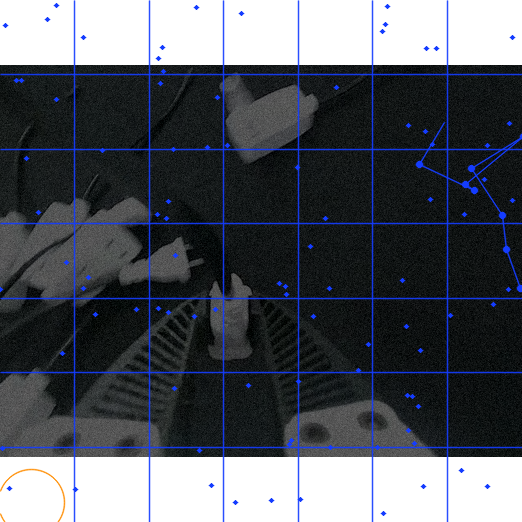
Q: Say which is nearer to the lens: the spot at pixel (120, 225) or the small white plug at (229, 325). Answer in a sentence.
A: Of the spot at pixel (120, 225) and the small white plug at (229, 325), nearest the camera position is the small white plug at (229, 325).
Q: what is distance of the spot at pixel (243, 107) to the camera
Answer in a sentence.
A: The spot at pixel (243, 107) appears at a camera distance of 0.230 m.
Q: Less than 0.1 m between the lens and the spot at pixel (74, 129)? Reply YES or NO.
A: YES
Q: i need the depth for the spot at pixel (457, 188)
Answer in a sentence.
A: Seen from the camera, the spot at pixel (457, 188) lies at a depth of 0.224 m.
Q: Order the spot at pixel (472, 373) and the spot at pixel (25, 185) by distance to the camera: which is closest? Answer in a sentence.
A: Between the spot at pixel (472, 373) and the spot at pixel (25, 185), the one more in the foreground is the spot at pixel (472, 373).
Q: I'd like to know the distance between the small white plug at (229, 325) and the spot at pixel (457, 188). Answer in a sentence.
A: The actual distance between the small white plug at (229, 325) and the spot at pixel (457, 188) is close to 0.177 m.
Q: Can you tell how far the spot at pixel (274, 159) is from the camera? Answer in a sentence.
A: In this image, the depth of the spot at pixel (274, 159) is roughly 0.247 m.
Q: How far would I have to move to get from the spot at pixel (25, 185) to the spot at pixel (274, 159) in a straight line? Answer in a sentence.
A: The estimated distance from the spot at pixel (274, 159) to the spot at pixel (25, 185) is 0.176 m.
